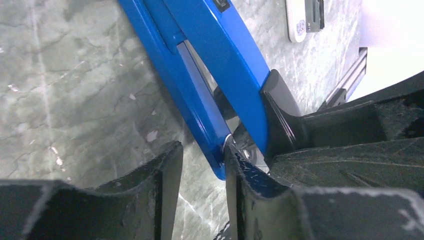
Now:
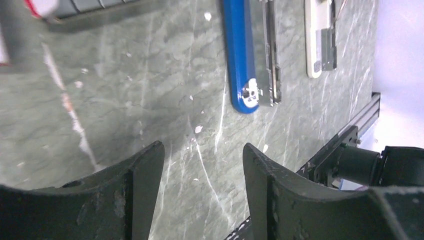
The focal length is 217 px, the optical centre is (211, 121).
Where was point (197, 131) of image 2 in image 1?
[150, 139]
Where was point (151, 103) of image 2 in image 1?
[67, 118]
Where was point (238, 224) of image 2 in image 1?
[223, 226]
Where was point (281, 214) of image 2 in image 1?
on the gripper
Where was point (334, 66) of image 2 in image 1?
[322, 26]
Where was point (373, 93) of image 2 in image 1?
[360, 49]
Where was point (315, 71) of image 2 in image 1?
[299, 33]
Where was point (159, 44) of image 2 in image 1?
[57, 24]
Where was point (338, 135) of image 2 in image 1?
[326, 102]
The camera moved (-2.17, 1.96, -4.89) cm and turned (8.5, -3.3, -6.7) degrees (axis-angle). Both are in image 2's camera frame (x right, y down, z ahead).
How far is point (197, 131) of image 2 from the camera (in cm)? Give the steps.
Match in image 1: (150, 139)
Lens distortion: small
Corrected for the turn = (150, 139) rotated by (-8.5, 3.3, 6.7) degrees = (159, 165)
Parallax in x = 159 - 197 = -38 px
Pixels from centre = 159 - 211 = -52 px
Depth = (focal length · move right - pixels from centre · move ahead) / parallax = (217 · (-2.17) - (-52) · (-4.89)) / (-38) = (-470.89 - 254.28) / (-38) = -725.17 / (-38) = 19.1 cm
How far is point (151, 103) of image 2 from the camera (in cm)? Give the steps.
Match in image 1: (67, 118)
Lens distortion: small
Corrected for the turn = (67, 118) rotated by (-8.5, 3.3, 6.7) degrees = (83, 134)
Parallax in x = 83 - 151 = -68 px
Pixels from centre = 83 - 211 = -128 px
Depth = (focal length · move right - pixels from centre · move ahead) / parallax = (217 · (-2.17) - (-128) · (-4.89)) / (-68) = (-470.89 - 625.92) / (-68) = -1096.81 / (-68) = 16.1 cm
